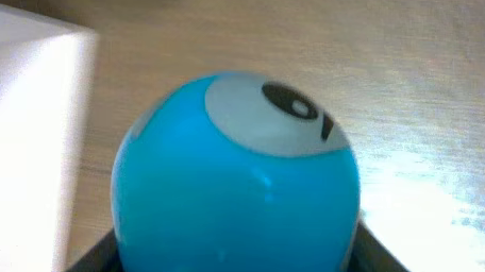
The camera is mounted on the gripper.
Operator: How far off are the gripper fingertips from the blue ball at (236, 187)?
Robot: Around 3.6 centimetres, I'd say.
